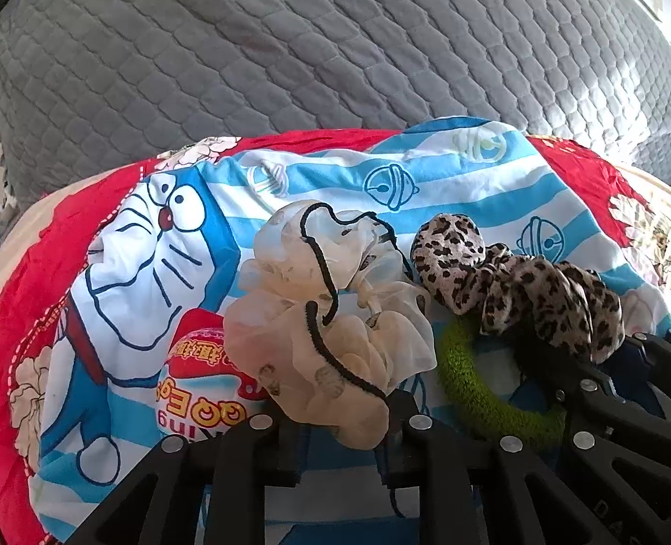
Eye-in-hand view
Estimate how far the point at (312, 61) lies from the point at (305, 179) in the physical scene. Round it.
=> 26 cm
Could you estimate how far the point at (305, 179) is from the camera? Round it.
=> 19 cm
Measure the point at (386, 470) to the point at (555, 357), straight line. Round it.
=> 8 cm
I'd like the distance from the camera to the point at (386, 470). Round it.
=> 6 cm
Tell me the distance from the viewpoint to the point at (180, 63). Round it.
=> 29 cm
